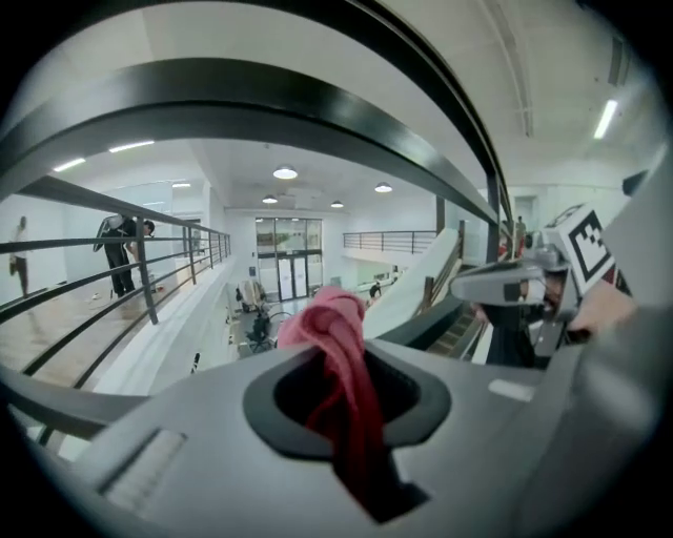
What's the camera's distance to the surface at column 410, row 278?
8.8 feet
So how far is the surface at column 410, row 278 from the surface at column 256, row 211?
21.0 feet
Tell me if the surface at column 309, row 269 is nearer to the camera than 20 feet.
Nope
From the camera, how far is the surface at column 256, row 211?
20.3 feet
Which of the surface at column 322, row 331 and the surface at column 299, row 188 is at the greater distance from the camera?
The surface at column 299, row 188
